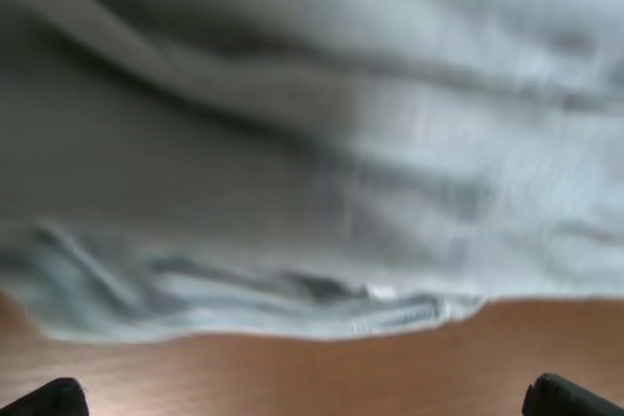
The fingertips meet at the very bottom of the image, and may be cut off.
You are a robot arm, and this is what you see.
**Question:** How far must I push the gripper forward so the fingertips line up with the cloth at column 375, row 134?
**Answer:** 102 millimeters

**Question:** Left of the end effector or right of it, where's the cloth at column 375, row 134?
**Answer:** right

